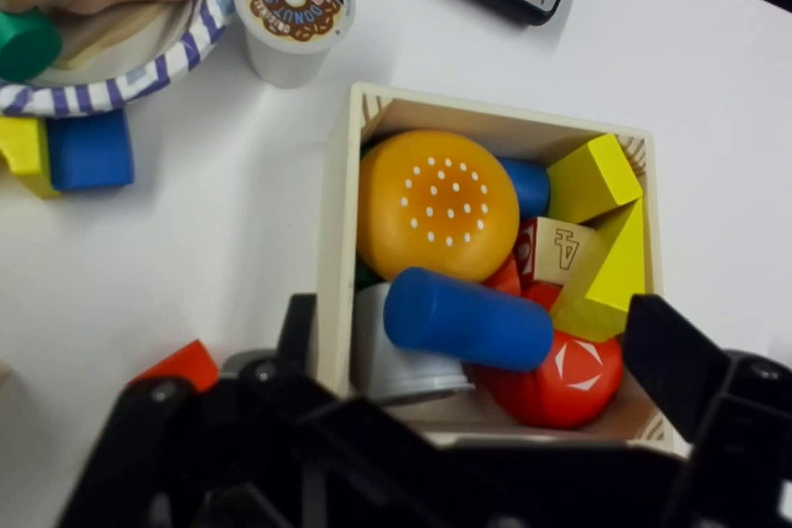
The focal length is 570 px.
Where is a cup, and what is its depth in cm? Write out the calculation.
Position in the image: (292, 26)
Edges: (245, 28), (349, 28)
Apparent size = 349 − 245 = 104 px
Actual size ≈ 4.3 cm
Distance = focal length × actual size ÷ apparent size = 570 × 4.3 ÷ 104 = 23.6 cm
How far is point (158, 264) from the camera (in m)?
0.250
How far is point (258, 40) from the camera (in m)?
0.235
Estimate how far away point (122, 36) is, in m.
0.261
